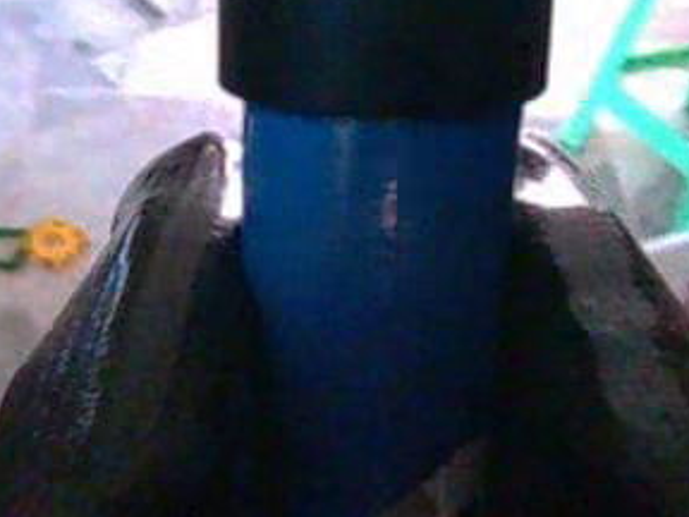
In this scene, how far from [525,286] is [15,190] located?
1.217 metres

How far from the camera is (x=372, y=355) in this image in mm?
69

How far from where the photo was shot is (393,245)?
0.214 feet

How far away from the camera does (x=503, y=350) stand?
74 millimetres

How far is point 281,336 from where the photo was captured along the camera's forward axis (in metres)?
0.070

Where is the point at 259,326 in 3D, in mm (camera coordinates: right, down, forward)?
(-6, 5, 71)

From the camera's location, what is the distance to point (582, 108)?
4.423 feet

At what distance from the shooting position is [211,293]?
2.67 inches

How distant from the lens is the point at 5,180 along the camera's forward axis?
122.2 centimetres

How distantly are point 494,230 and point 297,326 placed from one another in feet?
0.050

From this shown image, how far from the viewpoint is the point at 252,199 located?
69 mm

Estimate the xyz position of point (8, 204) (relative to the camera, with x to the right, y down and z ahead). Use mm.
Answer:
(-418, -66, 1188)

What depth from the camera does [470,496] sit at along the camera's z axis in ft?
0.254

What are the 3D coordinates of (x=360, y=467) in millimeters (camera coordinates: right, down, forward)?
(1, 15, 73)
